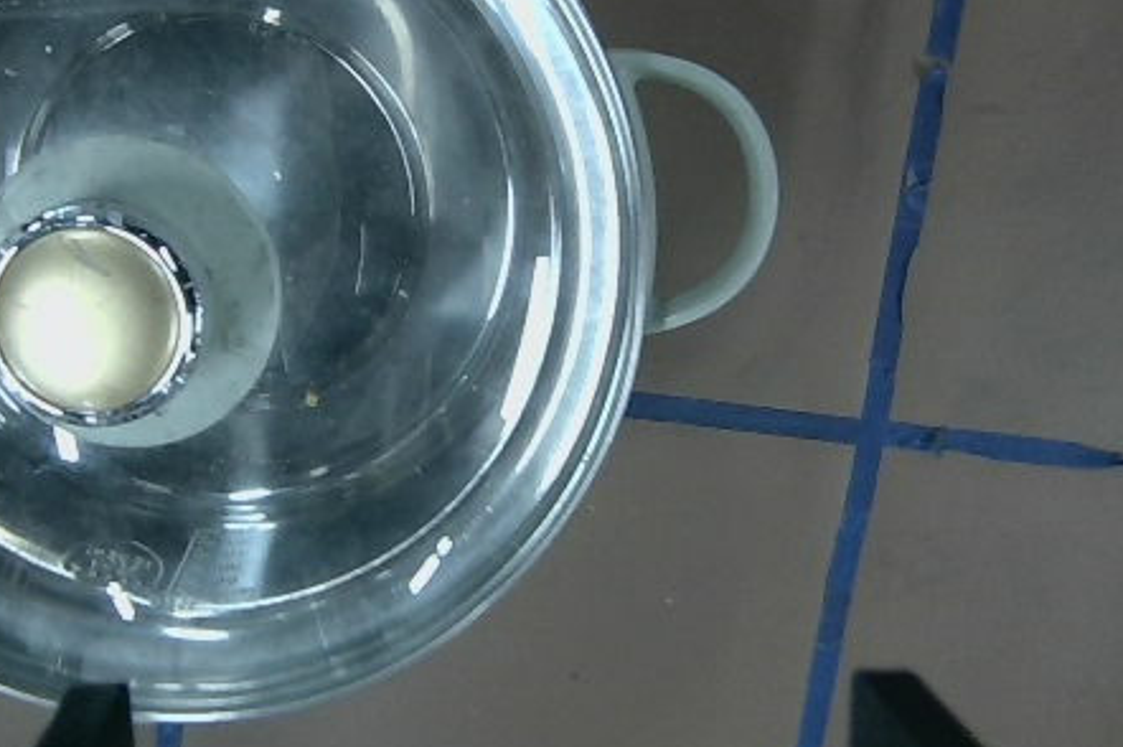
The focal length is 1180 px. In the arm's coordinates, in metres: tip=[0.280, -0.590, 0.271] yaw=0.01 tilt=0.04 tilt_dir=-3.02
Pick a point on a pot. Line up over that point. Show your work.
Pot: at (156, 189)
Where the gripper would land: (466, 393)
Error right in the picture ≈ -0.065 m
Error up in the picture ≈ 0.068 m
Picture right, in the arm's axes = (cos(yaw), sin(yaw)) = (cos(0.01), sin(0.01)) = (1.000, 0.010)
Picture up, in the arm's axes = (-sin(yaw), cos(yaw)) = (-0.010, 1.000)
Move = error right × picture right + error up × picture up = -0.065 × (1.000, 0.010) + 0.068 × (-0.010, 1.000) = (-0.066, 0.067) m
Target = tip + move = (0.280, -0.590) + (-0.066, 0.067) = (0.214, -0.523) m
Distance to move = √((-0.066)² + 0.067²) = 0.094 m
Lined up already (within 0.02 m)? 0.094 ≥ 0.02, so no
